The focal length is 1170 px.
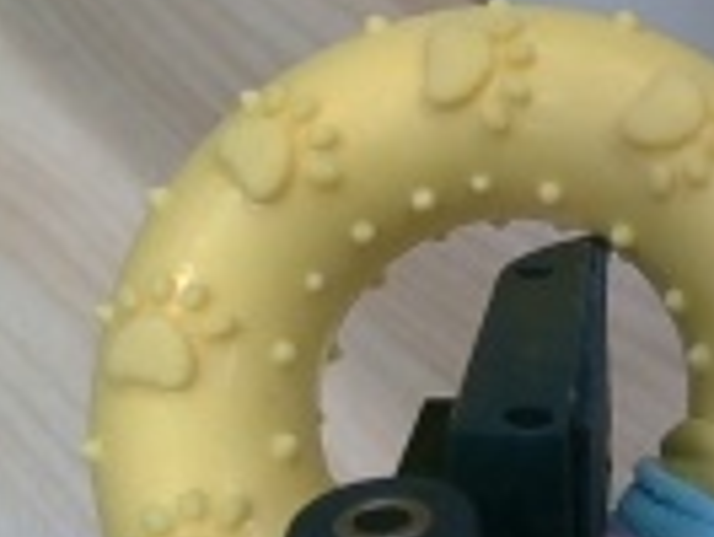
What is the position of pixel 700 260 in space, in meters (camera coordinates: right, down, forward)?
(0.028, -0.001, 0.092)

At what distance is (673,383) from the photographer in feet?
0.702

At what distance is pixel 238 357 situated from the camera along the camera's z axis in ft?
0.334

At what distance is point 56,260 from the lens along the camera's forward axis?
249mm

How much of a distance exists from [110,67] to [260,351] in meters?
0.179

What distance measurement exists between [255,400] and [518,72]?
0.114 ft

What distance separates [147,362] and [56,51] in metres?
0.185

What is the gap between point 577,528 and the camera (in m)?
0.075

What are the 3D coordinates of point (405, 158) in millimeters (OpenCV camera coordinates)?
(4, -9, 99)

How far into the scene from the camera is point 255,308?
0.102 metres

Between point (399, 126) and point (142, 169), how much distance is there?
164mm

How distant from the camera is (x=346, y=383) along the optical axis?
0.740 ft

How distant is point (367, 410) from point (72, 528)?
0.055m

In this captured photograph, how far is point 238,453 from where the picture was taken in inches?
3.97

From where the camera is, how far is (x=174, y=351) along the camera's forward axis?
102 mm

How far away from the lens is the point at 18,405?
23.6 cm

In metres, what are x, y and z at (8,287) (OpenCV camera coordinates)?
(-0.064, 0.004, 0.249)
